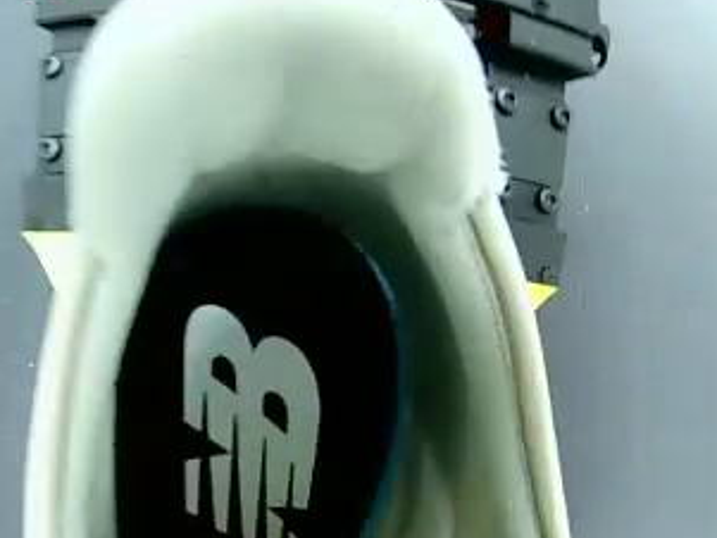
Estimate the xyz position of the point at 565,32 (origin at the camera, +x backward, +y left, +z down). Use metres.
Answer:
(-0.097, -0.047, -0.055)

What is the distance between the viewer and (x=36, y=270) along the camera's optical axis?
0.455 ft

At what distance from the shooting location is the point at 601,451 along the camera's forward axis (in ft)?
0.513

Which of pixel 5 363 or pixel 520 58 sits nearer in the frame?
pixel 520 58

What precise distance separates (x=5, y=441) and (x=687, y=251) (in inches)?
11.01

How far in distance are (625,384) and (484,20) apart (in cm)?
13.6

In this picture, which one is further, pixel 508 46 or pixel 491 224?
pixel 508 46

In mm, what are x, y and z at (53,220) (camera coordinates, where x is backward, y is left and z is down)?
(-95, 65, -14)

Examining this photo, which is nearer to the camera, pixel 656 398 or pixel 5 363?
pixel 5 363

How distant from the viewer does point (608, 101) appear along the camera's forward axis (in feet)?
0.725

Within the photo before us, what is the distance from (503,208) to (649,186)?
0.475 ft

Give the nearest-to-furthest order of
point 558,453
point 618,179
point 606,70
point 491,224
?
point 491,224, point 558,453, point 618,179, point 606,70

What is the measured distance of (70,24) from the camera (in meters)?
0.093

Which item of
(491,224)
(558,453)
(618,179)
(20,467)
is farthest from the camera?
(618,179)

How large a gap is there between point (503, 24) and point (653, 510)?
171 mm

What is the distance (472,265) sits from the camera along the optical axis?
76mm

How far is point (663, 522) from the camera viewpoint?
153 millimetres

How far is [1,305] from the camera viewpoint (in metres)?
0.132

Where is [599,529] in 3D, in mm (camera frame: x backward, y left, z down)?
(-147, -89, 84)

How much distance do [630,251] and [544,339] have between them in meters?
0.064

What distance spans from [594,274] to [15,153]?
219mm

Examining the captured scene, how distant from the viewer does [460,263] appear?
0.077 meters

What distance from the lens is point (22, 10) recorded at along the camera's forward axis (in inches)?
7.08
